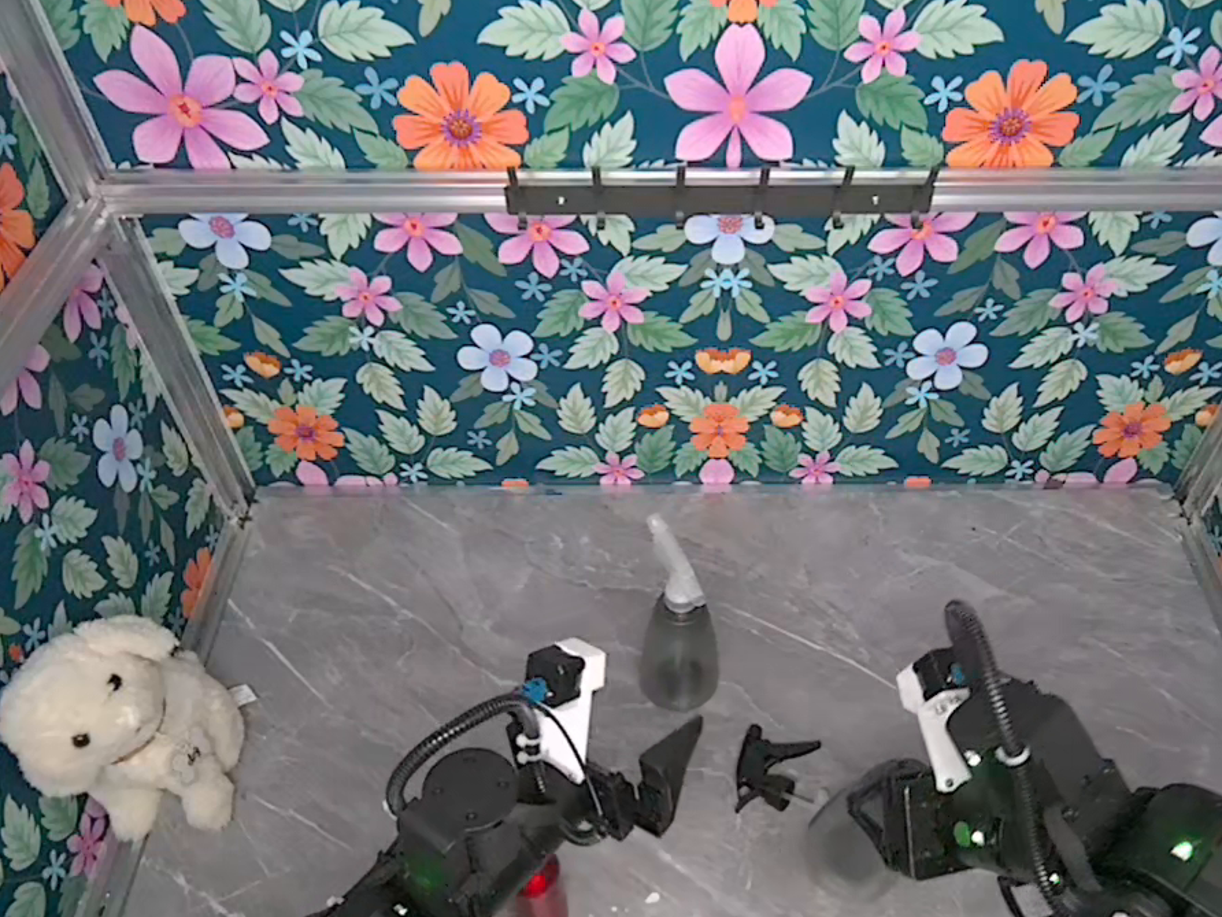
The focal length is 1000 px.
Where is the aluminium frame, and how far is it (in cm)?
(110, 209), 94.9 cm
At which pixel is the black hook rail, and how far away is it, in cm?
(680, 199), 94.3 cm
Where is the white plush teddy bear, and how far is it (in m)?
(115, 713), 0.835 m
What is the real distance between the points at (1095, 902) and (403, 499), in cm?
94.1
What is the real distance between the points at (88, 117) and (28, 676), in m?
0.50
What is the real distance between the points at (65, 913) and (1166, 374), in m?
1.28
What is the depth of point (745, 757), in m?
0.99
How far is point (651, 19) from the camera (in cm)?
84.6
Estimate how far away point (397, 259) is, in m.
1.02
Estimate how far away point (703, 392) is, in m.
1.16
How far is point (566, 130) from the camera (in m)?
0.92
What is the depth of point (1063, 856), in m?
0.54
